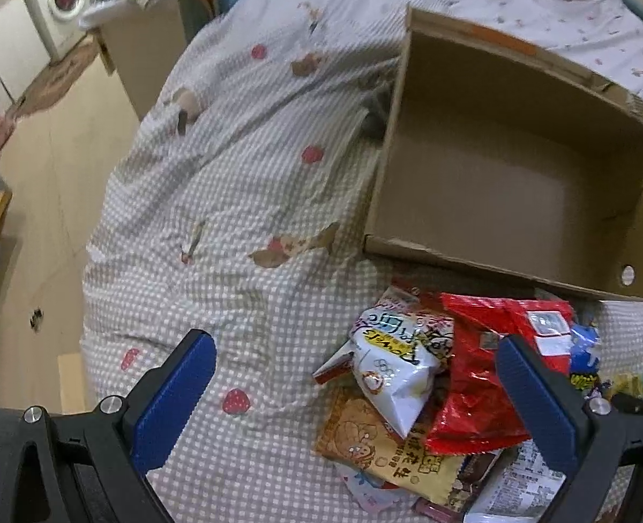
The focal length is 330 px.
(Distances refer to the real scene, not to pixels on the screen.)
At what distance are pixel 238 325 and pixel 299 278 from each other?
6.4cm

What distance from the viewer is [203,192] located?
0.319 m

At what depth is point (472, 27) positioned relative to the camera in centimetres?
32.0

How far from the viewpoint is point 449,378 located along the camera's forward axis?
0.614ft

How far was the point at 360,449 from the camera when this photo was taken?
0.660ft

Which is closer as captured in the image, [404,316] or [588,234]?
[404,316]

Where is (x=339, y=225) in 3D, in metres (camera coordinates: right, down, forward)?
(0.016, -0.032, 0.290)

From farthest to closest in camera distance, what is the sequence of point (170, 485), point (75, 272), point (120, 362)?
point (75, 272) > point (120, 362) > point (170, 485)

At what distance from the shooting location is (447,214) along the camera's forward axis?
29.9cm

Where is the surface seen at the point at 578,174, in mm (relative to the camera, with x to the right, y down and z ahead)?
(298, -98, 288)

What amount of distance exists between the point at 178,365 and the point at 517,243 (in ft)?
1.022

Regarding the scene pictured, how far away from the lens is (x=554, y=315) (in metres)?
0.184

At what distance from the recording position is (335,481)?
20.9 centimetres

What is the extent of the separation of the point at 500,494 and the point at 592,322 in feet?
0.653

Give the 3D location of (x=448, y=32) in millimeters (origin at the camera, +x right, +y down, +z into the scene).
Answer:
(161, -300, 335)

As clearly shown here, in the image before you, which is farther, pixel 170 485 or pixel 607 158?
pixel 607 158

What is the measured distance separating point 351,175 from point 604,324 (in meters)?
0.316

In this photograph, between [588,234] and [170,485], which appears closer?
[170,485]

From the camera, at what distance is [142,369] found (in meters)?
0.220

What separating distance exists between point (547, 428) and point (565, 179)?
34.1 cm

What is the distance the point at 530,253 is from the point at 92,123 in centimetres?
172.0

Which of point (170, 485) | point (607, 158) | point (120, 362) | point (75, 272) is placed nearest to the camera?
point (170, 485)

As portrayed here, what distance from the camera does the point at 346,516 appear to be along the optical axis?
186 mm
